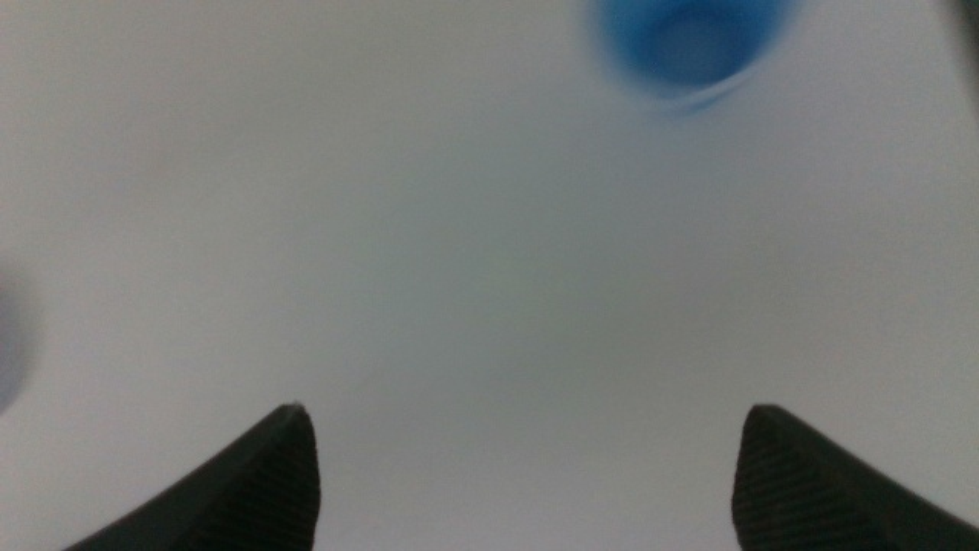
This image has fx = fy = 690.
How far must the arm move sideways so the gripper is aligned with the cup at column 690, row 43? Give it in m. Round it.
right: 0.08
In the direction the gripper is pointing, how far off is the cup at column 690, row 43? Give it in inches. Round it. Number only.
9
